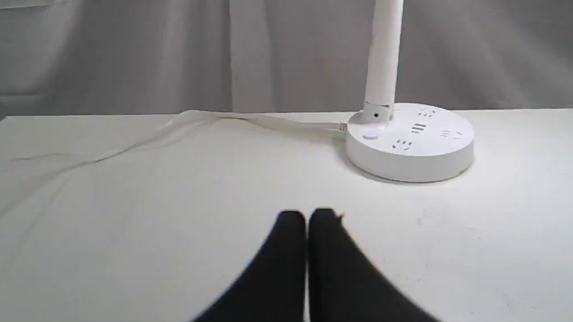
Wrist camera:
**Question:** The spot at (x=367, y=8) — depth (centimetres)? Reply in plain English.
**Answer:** The z-distance from the camera to the spot at (x=367, y=8) is 134cm.

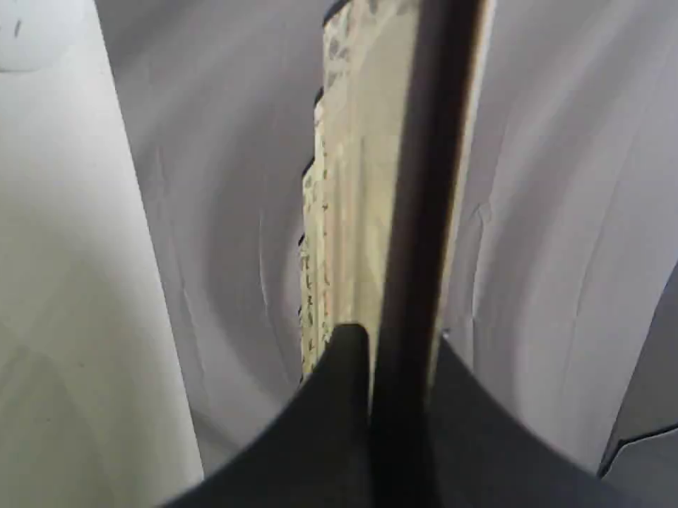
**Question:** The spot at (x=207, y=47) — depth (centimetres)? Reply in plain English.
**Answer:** The z-distance from the camera to the spot at (x=207, y=47) is 116cm.

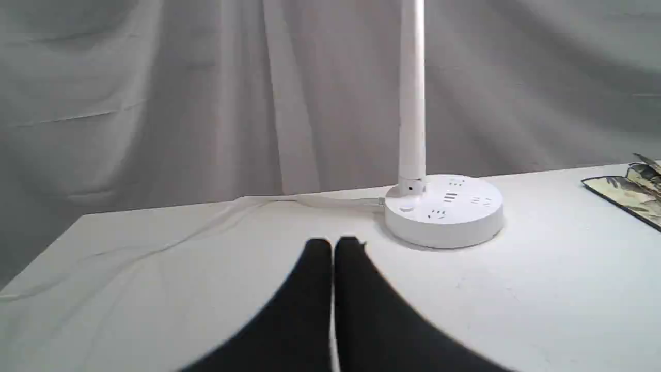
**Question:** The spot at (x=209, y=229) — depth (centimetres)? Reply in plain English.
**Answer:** The z-distance from the camera to the spot at (x=209, y=229) is 65cm.

